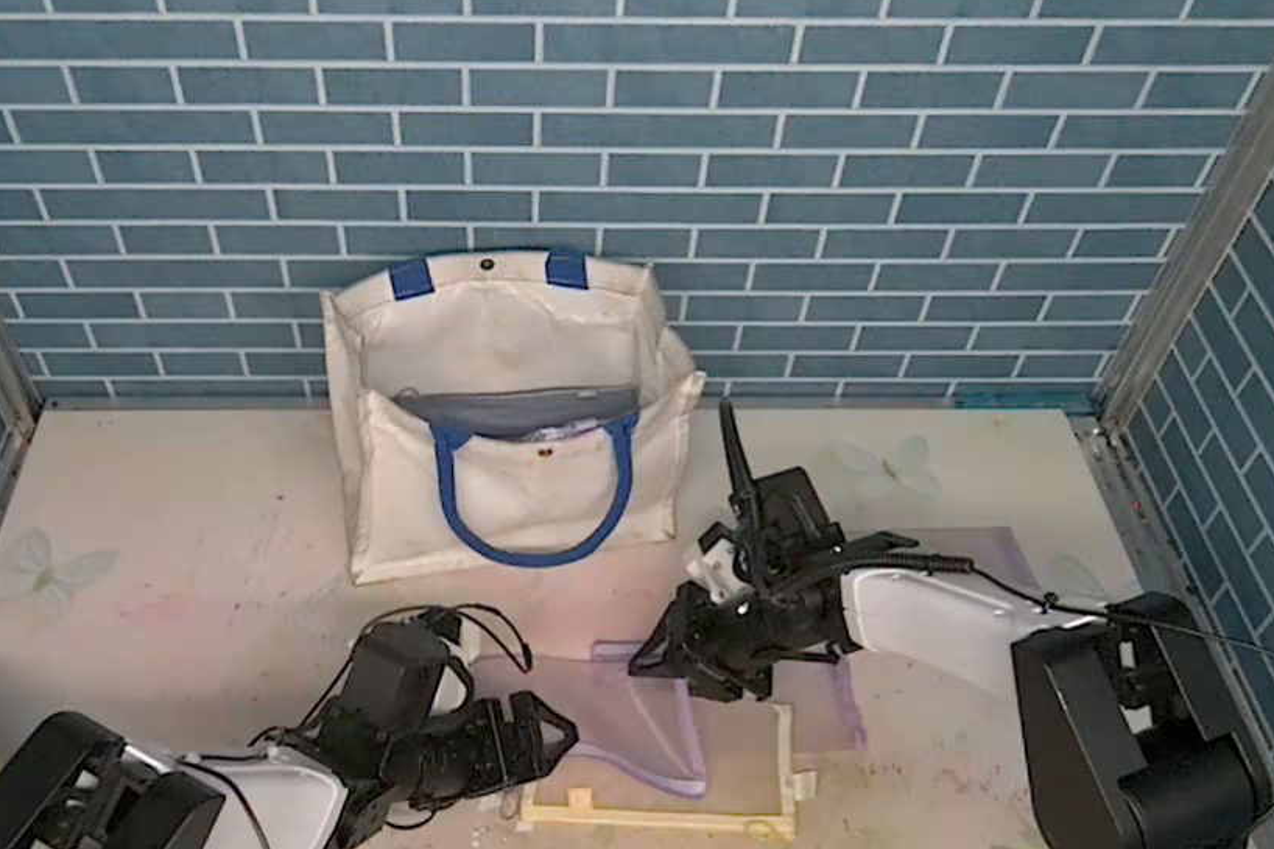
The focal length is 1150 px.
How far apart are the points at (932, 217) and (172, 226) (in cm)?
72.6
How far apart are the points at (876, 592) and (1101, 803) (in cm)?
19.9
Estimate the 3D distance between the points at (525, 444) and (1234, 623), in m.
0.709
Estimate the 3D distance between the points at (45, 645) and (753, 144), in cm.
78.4
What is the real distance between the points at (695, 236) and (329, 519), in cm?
45.3
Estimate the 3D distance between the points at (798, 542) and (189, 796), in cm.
48.2
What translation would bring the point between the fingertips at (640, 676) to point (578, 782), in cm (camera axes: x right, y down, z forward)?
-5.5, 8.2, -3.7
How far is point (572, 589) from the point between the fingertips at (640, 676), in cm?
12.9
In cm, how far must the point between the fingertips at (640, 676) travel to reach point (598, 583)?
12.9
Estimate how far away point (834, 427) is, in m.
1.231
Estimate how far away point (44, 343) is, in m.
1.214
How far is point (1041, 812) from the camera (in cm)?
58.3
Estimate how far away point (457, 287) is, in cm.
106.0
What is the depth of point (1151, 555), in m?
1.158
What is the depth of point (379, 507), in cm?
102.3
